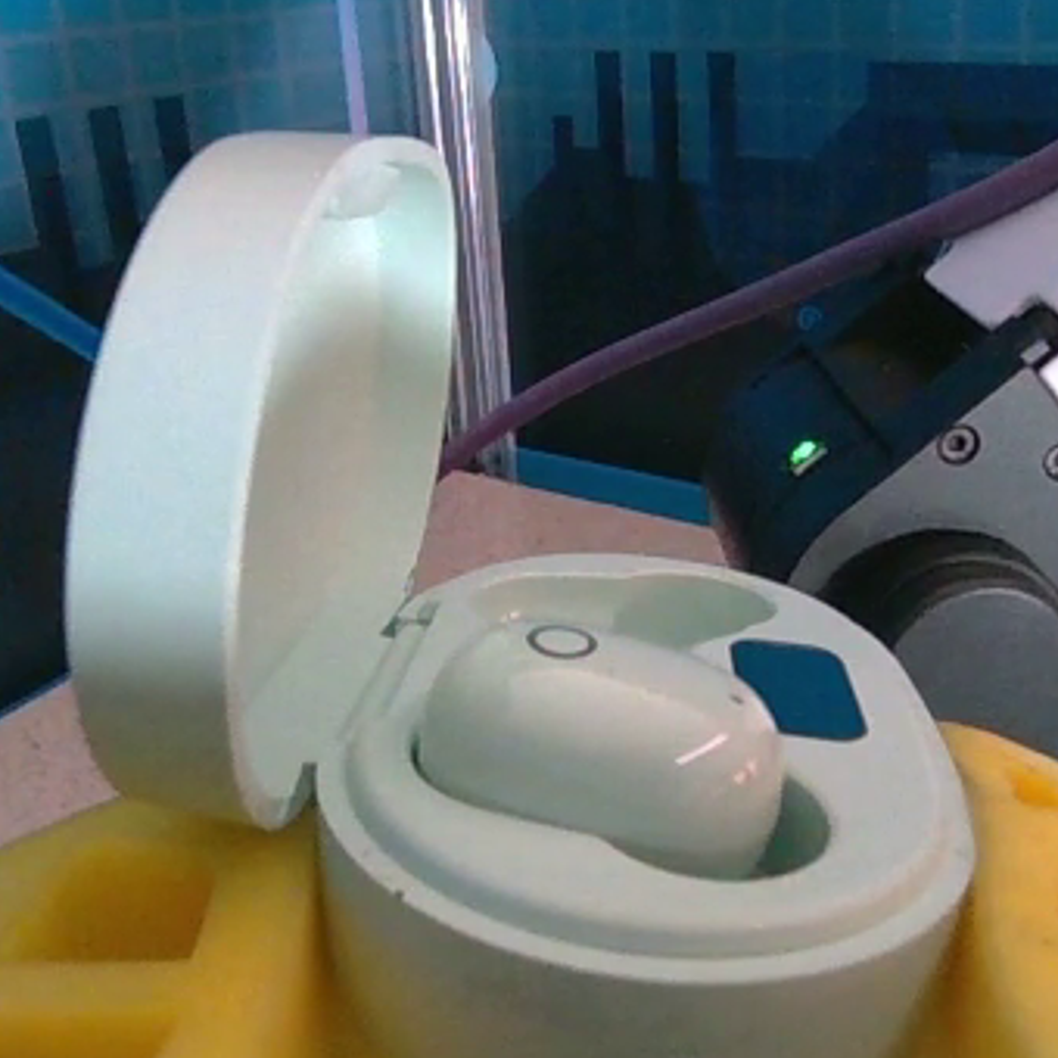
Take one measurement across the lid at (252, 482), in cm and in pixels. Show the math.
Real span ≈ 3.5 cm
Endpoints: (193, 810), (315, 136)
Span in pixels = √((315 - 193)² + (810 - 136)²) = 685 px
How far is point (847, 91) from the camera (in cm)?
73.2
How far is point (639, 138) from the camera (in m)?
0.819
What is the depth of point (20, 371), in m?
0.642
